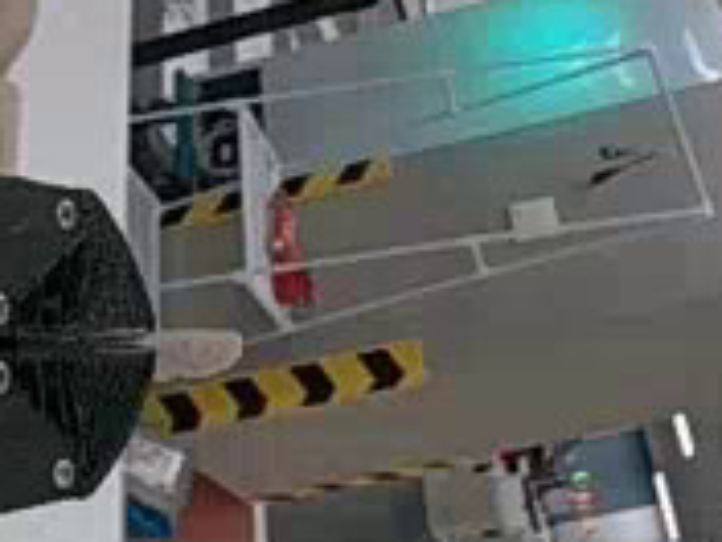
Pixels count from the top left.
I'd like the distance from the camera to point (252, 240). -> 2.24 meters
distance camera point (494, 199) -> 2.52 meters
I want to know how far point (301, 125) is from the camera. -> 2.88 meters
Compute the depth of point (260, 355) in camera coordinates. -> 2.47 meters
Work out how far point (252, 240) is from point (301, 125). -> 0.75 meters
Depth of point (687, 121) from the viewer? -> 2.47 meters
